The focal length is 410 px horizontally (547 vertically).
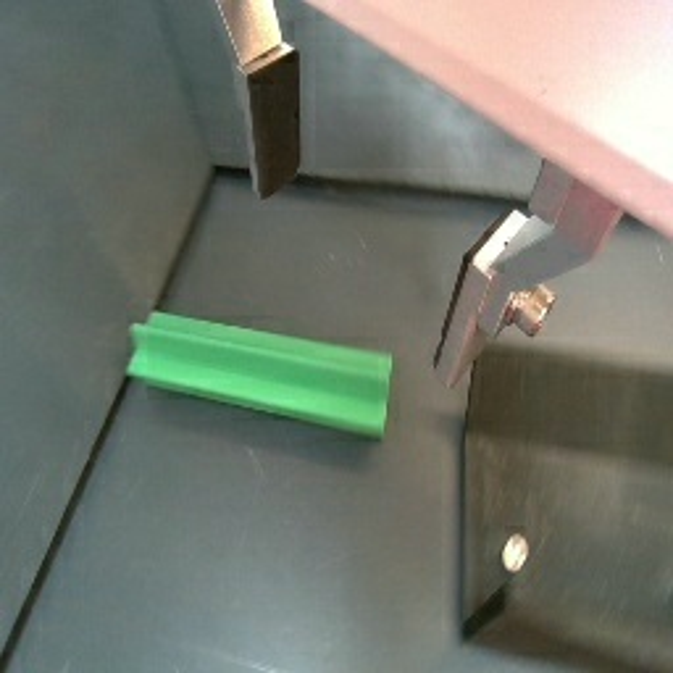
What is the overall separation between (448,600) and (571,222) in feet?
0.507

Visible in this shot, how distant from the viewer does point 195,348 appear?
0.233 meters

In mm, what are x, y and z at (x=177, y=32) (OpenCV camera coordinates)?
(-121, -185, 327)

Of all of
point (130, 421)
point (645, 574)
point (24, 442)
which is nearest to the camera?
point (645, 574)

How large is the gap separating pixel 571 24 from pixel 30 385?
0.840ft

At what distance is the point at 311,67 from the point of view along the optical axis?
1.026ft

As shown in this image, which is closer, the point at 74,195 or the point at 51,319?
the point at 51,319

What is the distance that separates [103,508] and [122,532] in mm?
17

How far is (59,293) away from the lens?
0.774 ft

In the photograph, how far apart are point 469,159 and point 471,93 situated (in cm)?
25.6

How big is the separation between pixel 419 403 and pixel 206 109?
0.244 m

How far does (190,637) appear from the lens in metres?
0.196

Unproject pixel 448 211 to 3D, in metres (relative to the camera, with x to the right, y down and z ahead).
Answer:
(0.090, -0.072, 0.311)

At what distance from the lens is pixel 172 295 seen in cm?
28.9

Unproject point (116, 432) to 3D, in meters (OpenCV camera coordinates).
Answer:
(-0.127, 0.042, 0.245)

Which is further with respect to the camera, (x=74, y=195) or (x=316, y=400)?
(x=74, y=195)

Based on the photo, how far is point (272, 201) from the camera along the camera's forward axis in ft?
1.073

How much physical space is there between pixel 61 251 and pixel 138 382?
73 mm

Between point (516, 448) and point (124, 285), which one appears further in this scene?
point (124, 285)

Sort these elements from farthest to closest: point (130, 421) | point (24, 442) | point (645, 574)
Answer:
1. point (130, 421)
2. point (24, 442)
3. point (645, 574)

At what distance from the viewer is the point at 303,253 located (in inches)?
11.82

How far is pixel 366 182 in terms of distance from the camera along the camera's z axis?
1.049 ft

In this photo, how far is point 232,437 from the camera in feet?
0.787
